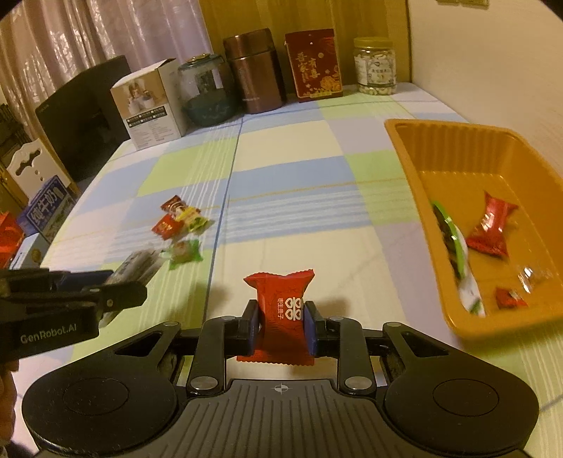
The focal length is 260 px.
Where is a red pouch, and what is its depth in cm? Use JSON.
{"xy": [280, 341], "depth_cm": 13.3}
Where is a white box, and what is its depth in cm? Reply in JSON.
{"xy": [145, 96], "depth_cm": 46.6}
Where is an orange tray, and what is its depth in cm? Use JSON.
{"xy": [450, 162], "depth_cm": 28.9}
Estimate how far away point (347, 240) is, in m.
0.26
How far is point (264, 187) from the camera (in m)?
0.35
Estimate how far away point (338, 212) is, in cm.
29.0
